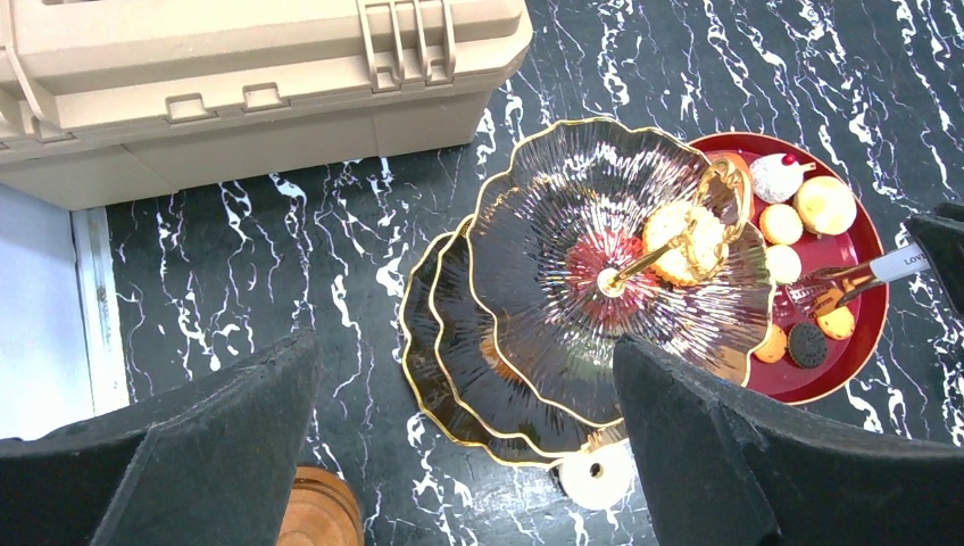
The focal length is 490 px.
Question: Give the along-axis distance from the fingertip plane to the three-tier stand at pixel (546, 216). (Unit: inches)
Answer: 4.3in

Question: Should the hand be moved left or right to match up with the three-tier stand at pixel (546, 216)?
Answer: right

